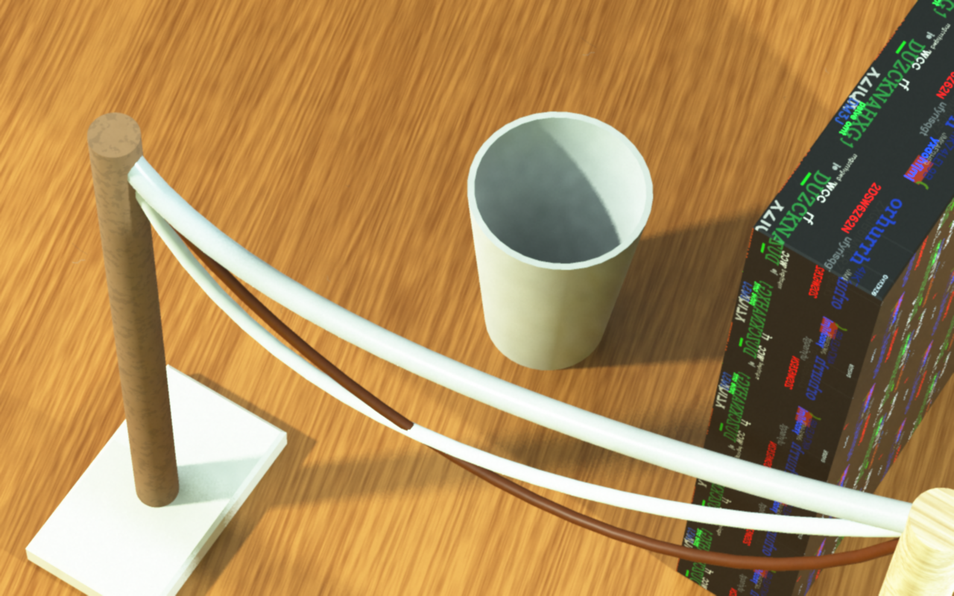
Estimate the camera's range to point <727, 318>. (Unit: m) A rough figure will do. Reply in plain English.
1.4 m.

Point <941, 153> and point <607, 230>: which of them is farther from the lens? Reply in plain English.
Point <607, 230> is more distant.

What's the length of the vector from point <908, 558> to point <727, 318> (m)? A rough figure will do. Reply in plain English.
About 0.4 m apart.

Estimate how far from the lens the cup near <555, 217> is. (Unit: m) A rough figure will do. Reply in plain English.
The depth is 1.4 m.

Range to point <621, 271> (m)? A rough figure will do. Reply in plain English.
I'd estimate 1.3 m.

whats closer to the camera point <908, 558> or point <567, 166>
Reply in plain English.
Should be point <908, 558>.

